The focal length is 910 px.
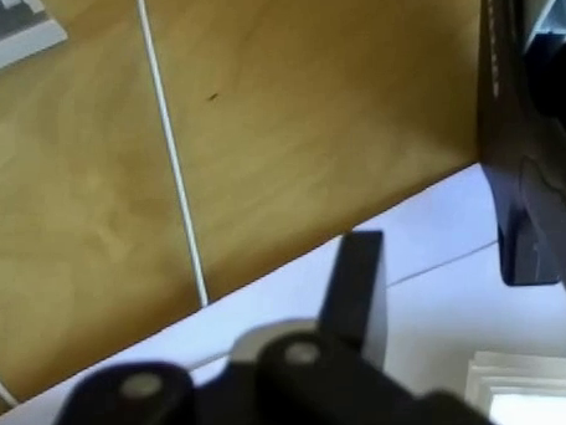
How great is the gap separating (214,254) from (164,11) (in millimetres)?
73

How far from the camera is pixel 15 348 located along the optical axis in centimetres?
26.3

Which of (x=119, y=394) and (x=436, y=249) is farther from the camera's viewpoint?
(x=436, y=249)

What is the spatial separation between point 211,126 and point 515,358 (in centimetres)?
11.3

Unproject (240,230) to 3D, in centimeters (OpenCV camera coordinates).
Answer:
(-1.2, 0.5, 27.1)

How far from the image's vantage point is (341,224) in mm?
274

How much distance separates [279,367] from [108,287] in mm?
156

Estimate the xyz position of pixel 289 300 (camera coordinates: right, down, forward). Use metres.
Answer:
(0.003, 0.025, 0.264)

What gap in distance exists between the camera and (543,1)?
20.7cm

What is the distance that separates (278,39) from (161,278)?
78 millimetres

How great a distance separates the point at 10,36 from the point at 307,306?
0.108 metres

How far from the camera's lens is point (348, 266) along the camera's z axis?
0.472 feet

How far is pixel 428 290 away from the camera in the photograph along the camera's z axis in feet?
0.881

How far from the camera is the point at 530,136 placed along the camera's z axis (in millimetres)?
196

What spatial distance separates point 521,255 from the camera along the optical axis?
0.799 ft

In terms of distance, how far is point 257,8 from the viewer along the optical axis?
278 mm

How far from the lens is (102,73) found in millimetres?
272

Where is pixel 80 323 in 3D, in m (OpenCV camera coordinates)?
(-0.053, 0.030, 0.265)

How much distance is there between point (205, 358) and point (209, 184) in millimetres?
49

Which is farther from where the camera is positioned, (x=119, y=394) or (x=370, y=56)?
(x=370, y=56)
